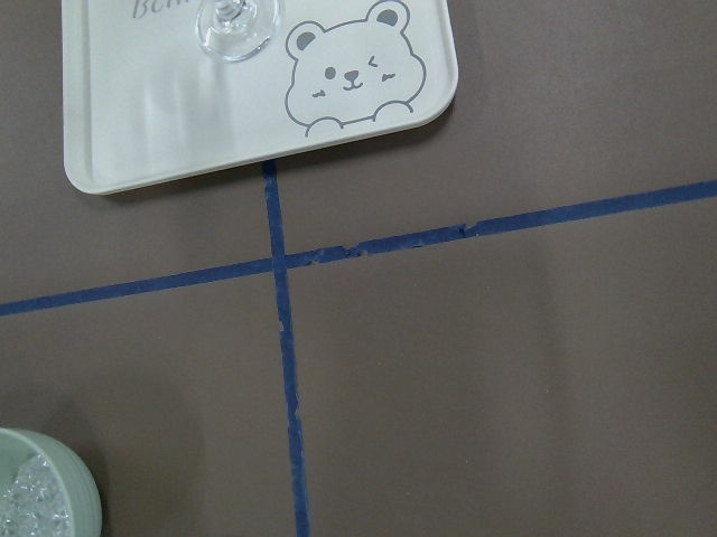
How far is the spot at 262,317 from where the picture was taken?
Maybe 14.4 inches.
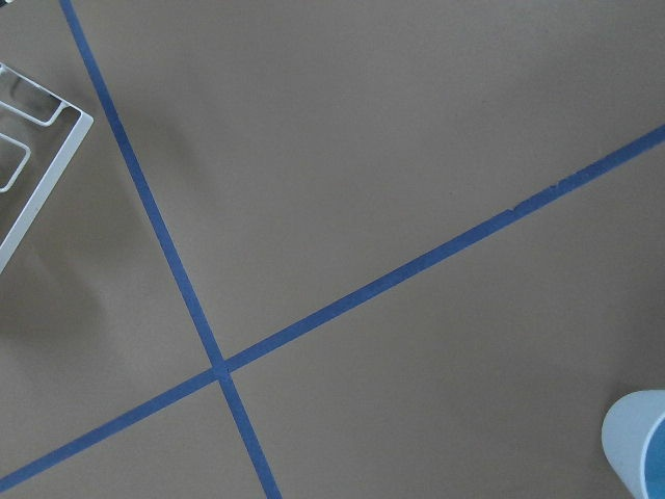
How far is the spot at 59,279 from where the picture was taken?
Maybe 15.3 inches.
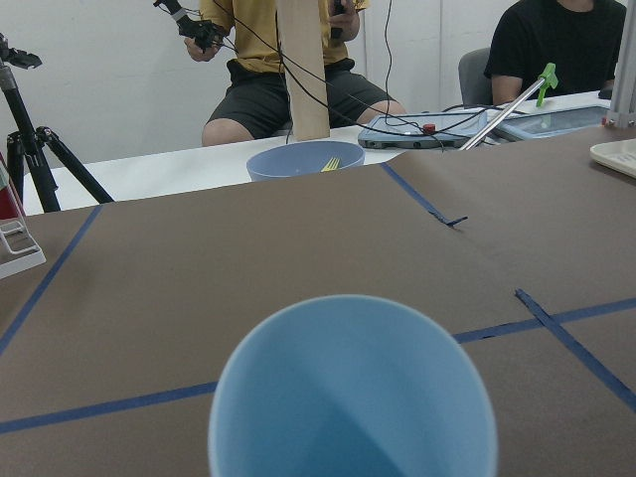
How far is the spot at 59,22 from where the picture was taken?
Maybe 81.0 inches.
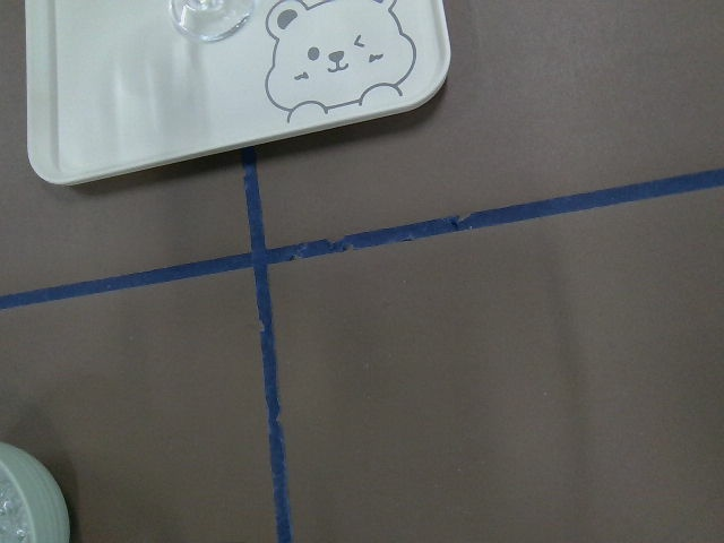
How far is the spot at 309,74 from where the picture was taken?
Maybe 13.9 inches.
